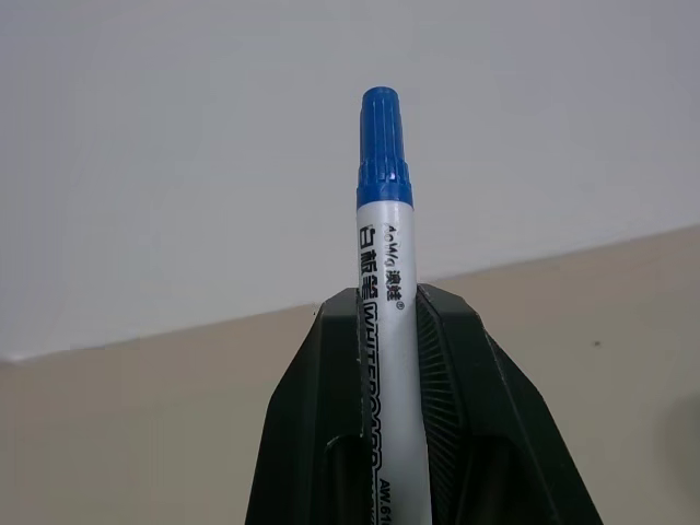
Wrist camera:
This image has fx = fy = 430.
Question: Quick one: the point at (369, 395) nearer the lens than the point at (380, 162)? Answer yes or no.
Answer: yes

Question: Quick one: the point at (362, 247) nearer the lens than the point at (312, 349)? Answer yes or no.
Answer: no

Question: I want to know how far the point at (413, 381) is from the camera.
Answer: approx. 8.5 centimeters

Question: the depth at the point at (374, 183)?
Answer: approx. 10.2 centimeters

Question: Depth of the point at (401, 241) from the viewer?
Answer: approx. 9.7 centimeters

